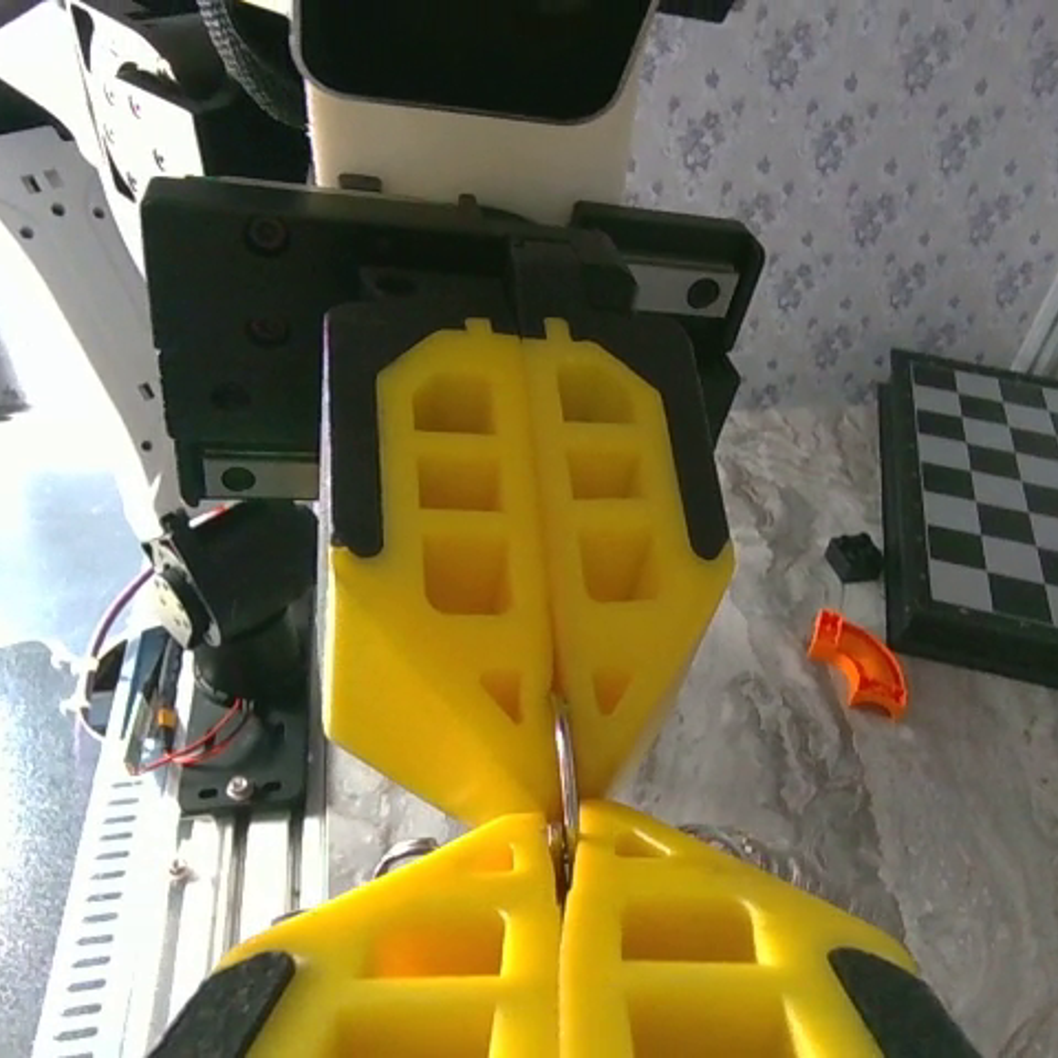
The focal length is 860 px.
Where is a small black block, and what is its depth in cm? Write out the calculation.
Location: (854, 558)
Endpoints: (830, 562), (882, 555)
Size in pixels = √((882 − 830)² + (562 − 555)²) = 52 px
Physical size ≈ 4.1 cm
Distance = focal length × physical size ÷ size in pixels = 860 × 4.1 ÷ 52 = 67.8 cm
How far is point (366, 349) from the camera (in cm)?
11.3
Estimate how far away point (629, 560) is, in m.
0.111
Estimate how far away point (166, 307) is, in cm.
12.5
